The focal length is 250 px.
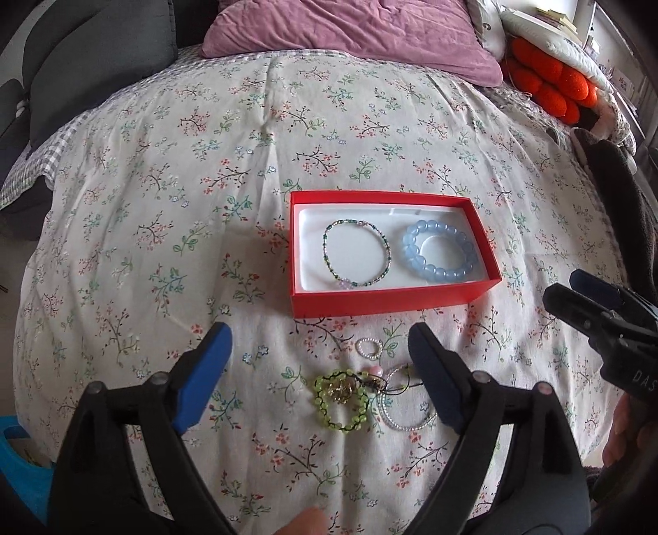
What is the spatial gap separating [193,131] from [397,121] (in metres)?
0.312

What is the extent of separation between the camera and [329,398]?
0.183 meters

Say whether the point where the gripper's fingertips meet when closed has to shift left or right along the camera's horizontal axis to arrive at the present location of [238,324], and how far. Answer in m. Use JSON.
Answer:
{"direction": "left", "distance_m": 0.067}

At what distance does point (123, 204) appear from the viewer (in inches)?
10.43

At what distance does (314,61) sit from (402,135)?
9.05 inches

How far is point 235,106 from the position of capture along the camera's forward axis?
12.44 inches

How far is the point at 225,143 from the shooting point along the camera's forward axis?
11.90 inches

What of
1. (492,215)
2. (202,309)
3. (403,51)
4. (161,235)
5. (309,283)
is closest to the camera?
(309,283)

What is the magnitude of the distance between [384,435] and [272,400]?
0.098 metres

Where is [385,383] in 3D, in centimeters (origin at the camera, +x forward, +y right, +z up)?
(19.0, 5.7, -10.5)

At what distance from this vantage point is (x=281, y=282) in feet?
0.748

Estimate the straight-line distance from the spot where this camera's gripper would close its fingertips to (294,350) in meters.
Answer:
0.083

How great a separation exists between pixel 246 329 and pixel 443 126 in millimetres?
407

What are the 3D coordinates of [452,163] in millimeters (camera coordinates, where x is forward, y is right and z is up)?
(307, 192, 138)

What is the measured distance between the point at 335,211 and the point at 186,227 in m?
0.157

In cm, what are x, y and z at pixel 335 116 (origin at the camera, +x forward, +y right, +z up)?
(32.3, 2.5, 20.6)

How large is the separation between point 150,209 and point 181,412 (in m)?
0.279

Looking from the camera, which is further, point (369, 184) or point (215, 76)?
point (215, 76)

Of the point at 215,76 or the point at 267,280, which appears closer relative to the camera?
the point at 267,280

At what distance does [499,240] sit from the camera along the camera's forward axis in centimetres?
25.6

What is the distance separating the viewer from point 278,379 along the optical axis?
0.611 ft

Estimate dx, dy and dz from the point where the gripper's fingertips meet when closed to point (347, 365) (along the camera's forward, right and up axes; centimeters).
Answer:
(6.6, 2.5, -5.4)

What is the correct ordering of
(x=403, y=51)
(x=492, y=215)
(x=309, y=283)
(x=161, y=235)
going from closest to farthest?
(x=309, y=283), (x=161, y=235), (x=492, y=215), (x=403, y=51)

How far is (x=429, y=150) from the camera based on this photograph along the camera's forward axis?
1.031 feet

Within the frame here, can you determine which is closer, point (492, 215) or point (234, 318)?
point (234, 318)

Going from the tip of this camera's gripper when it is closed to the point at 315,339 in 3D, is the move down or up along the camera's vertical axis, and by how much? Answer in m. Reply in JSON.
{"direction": "down", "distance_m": 0.032}

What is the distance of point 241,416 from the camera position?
0.562ft
